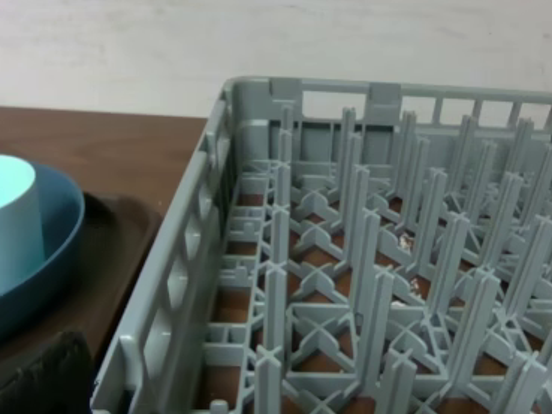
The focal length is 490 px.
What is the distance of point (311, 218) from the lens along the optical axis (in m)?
0.428

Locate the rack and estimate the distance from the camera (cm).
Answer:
(448,298), 30.8 cm

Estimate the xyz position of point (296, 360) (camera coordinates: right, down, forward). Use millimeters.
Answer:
(13, 90, 288)

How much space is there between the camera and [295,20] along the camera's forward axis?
1.801 feet

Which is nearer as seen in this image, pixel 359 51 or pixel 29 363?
pixel 29 363

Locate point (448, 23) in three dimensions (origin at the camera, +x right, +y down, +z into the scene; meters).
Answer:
(0.198, -0.211, 0.533)

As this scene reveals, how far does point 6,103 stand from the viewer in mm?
637

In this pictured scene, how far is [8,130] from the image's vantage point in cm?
57.7

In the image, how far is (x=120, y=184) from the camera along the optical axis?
0.482m

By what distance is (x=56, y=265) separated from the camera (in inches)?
12.55

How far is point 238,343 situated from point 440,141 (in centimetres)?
26.0

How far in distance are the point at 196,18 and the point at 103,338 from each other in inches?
15.10

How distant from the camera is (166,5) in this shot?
0.555 meters

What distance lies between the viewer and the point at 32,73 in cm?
61.4

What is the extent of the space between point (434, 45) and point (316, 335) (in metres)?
0.401

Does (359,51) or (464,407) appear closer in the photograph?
(464,407)

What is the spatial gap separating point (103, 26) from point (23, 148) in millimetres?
166

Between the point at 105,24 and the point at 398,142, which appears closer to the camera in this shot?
the point at 398,142
